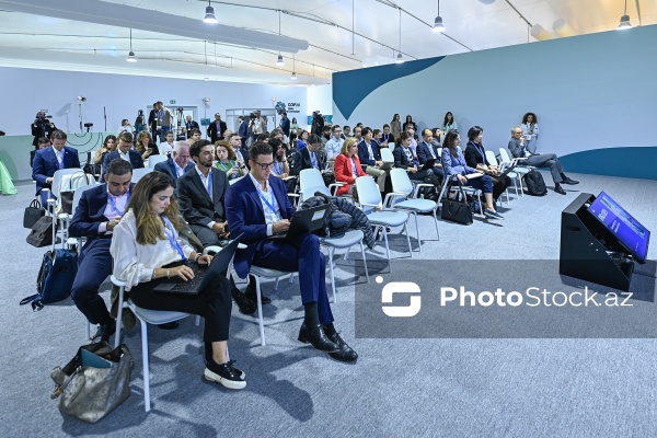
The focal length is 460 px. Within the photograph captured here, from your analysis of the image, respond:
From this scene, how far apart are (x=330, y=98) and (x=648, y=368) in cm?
2252

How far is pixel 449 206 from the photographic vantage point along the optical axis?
6414 millimetres

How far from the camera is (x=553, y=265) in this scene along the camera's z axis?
4.54 meters

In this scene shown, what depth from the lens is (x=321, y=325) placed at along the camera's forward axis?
2914 mm

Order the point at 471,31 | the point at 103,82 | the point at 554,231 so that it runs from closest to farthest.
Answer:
the point at 554,231, the point at 471,31, the point at 103,82

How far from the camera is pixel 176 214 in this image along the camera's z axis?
2820mm

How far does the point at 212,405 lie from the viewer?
2.35 m

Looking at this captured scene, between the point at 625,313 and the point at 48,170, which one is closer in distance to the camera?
the point at 625,313

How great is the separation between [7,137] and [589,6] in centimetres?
1400

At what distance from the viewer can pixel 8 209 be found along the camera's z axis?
7449mm

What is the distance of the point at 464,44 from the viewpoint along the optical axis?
47.8ft

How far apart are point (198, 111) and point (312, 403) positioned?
717 inches

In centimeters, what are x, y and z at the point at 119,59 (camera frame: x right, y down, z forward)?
(-770, -588, 1694)

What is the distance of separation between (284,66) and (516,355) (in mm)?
21429

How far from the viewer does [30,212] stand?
5.39 meters

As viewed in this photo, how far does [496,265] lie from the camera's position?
4559 millimetres

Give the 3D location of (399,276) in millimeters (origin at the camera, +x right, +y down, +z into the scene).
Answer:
(654, 532, 4246)

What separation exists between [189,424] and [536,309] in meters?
2.66

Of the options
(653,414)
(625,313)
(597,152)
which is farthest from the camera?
(597,152)

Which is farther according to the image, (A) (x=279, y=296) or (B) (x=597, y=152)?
(B) (x=597, y=152)

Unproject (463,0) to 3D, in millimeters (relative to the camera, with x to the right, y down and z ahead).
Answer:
(3291, -5315, 11164)

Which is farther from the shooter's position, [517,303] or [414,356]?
[517,303]

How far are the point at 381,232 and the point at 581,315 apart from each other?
2494 mm
